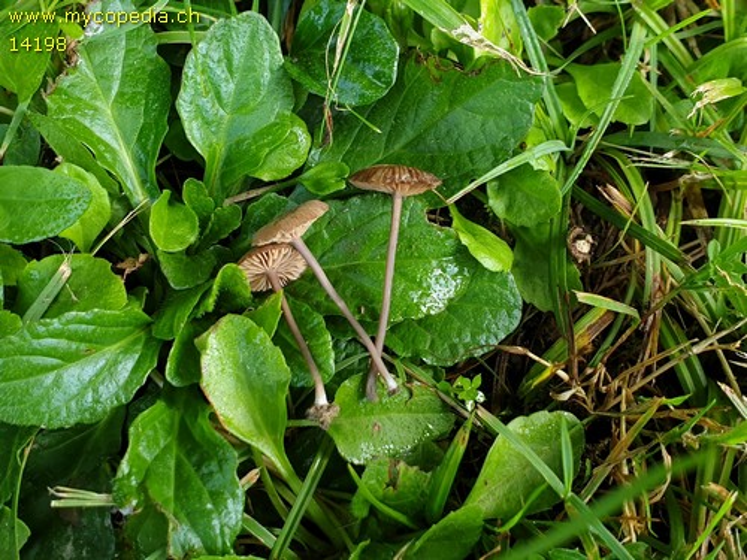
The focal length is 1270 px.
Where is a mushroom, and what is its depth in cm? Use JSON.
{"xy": [399, 191], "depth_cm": 27.9}
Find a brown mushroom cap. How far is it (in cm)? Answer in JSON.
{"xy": [395, 179], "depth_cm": 27.1}
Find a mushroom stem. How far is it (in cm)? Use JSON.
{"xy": [386, 291], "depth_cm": 28.1}
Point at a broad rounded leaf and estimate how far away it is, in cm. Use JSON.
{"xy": [441, 124], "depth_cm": 29.1}
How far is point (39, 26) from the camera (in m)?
0.286
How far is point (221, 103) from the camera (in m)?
0.294
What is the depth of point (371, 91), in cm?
28.8
